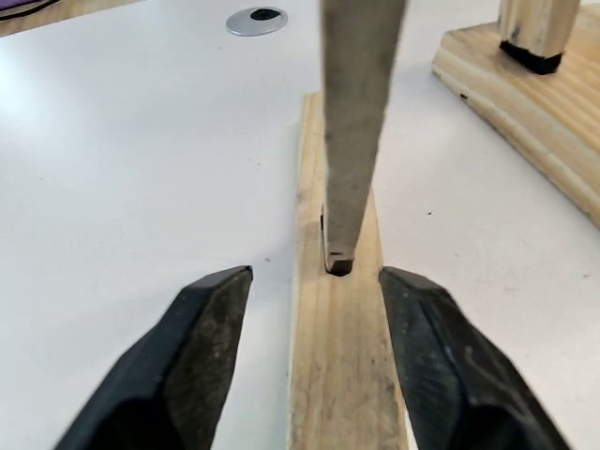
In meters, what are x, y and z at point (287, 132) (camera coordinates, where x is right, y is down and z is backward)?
(-0.014, -0.075, -0.187)

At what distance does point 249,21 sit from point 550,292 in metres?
0.319

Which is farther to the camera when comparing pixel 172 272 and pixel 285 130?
pixel 285 130

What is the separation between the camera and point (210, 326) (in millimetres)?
66

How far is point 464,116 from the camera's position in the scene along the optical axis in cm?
18.6

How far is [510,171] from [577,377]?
4.25 inches

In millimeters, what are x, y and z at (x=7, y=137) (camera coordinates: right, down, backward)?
(-224, -81, -207)

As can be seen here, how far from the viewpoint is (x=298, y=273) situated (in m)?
0.122

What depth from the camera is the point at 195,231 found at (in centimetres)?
15.4

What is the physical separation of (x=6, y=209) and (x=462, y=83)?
0.982ft

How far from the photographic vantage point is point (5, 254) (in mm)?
155

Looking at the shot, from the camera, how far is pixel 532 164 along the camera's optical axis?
162mm

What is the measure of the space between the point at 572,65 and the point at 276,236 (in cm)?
19.8

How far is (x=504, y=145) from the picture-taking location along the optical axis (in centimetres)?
17.1

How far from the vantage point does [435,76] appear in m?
0.210

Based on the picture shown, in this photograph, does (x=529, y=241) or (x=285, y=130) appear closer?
(x=529, y=241)

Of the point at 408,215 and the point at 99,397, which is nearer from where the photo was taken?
the point at 99,397

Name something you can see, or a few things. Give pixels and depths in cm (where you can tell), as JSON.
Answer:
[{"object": "flat-lying leg", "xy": [337, 395], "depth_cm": 9.1}, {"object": "desk", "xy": [142, 141]}, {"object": "crossbar", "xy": [356, 112], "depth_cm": 5.5}]
